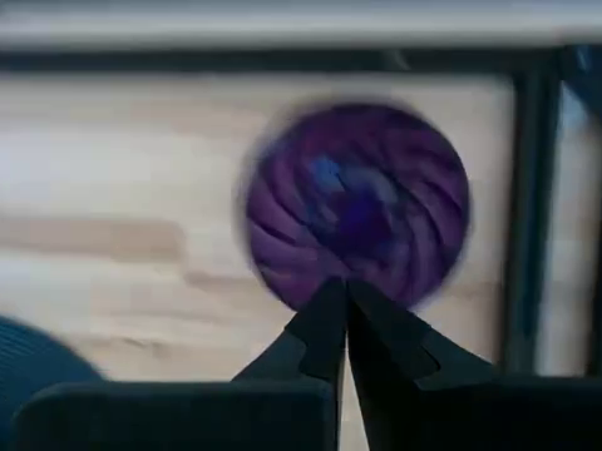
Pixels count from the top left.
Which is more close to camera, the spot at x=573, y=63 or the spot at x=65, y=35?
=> the spot at x=573, y=63
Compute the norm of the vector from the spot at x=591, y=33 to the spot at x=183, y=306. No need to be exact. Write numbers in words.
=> twelve inches
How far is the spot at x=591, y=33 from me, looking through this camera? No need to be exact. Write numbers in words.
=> nine inches
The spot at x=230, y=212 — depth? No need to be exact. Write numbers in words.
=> ten inches
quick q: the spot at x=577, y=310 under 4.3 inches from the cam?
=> nope
